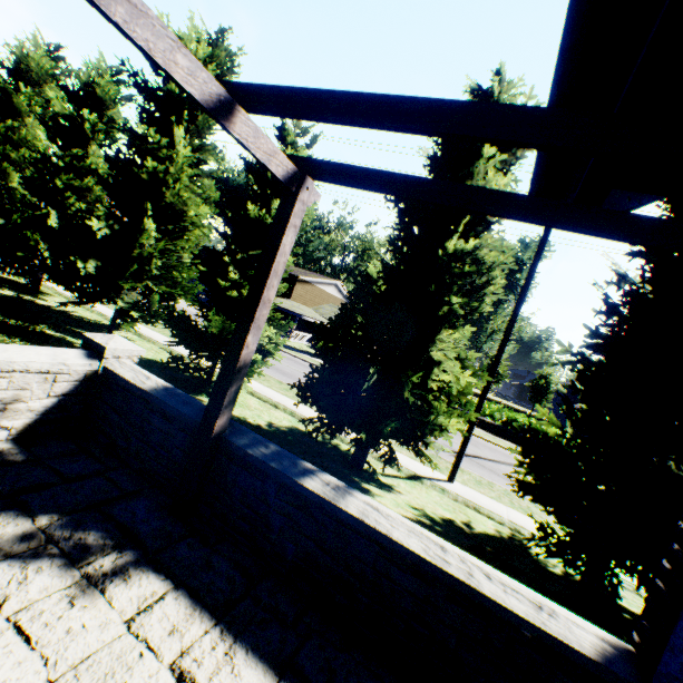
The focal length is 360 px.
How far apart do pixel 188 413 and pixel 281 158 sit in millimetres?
2286

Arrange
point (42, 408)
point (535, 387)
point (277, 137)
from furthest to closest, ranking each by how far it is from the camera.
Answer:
point (535, 387) → point (277, 137) → point (42, 408)

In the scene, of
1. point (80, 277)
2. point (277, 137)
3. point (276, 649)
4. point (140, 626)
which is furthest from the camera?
point (80, 277)

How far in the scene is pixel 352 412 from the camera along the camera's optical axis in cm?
862

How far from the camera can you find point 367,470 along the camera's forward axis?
9694 millimetres

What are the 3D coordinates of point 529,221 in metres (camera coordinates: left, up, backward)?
(-1.19, 0.76, -2.23)

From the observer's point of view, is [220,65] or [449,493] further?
[220,65]

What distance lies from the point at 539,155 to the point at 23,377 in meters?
4.28

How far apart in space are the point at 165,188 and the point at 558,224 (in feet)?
43.4

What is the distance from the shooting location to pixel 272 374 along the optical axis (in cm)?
1747

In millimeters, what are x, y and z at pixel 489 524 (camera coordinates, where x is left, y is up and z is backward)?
(-3834, -4717, -9169)

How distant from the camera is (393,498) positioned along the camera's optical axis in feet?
26.8

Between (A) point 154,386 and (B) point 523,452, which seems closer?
(A) point 154,386

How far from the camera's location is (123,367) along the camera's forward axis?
146 inches

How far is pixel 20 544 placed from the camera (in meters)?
2.29

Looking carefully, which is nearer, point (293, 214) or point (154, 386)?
point (293, 214)

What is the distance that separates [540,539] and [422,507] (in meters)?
2.51

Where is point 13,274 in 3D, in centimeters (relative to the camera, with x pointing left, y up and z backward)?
(1315, 268, -1449)

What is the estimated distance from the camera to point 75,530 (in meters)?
2.53

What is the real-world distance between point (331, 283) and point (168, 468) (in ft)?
158

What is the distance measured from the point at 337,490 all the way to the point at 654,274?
852 centimetres

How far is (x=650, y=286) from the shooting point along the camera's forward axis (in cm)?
737

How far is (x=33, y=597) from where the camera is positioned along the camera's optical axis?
2005mm
